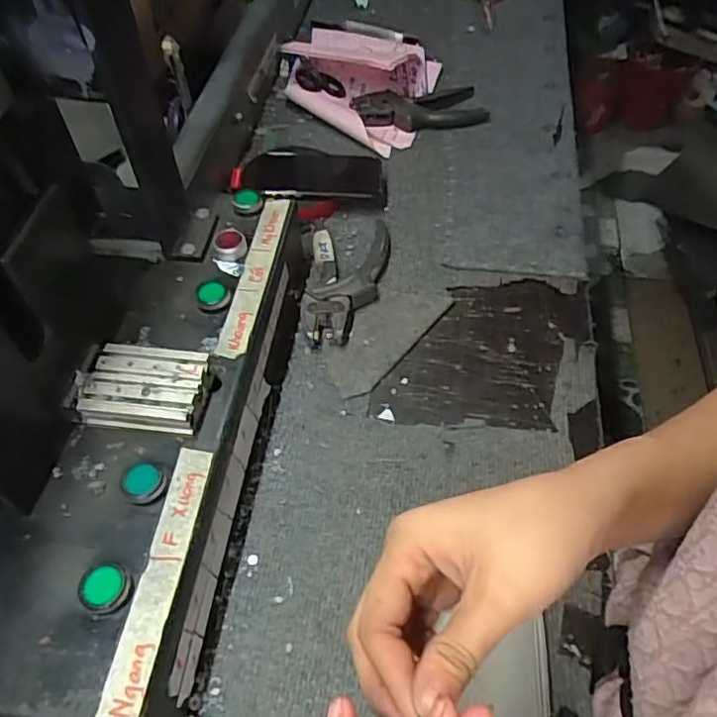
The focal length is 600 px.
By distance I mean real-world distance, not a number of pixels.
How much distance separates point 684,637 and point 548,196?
0.535 m

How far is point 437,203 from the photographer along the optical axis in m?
0.691

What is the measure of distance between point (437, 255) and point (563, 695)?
420 mm

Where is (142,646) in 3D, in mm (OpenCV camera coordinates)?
(-125, 166, 344)

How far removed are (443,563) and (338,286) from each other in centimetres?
36.8

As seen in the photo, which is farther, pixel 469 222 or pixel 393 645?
pixel 469 222

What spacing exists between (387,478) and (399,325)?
158mm

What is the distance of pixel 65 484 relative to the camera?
0.400 metres

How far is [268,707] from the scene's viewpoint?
0.396 meters

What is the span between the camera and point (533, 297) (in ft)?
2.001

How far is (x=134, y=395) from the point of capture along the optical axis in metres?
0.413

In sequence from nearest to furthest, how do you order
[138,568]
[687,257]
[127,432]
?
[138,568], [127,432], [687,257]

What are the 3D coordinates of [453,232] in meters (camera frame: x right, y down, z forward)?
(0.105, -0.140, 0.662)

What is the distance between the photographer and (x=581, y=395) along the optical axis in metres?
0.540

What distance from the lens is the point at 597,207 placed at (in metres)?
2.080

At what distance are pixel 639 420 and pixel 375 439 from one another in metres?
1.304

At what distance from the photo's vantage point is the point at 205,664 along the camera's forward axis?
16.14 inches

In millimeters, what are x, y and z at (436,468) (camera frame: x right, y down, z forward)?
(65, 93, 500)

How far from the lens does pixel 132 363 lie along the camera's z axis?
1.406 ft

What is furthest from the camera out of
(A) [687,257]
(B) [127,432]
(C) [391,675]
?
(A) [687,257]

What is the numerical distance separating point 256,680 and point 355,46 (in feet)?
2.253

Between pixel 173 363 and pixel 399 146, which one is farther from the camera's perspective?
pixel 399 146

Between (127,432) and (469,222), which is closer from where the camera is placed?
(127,432)
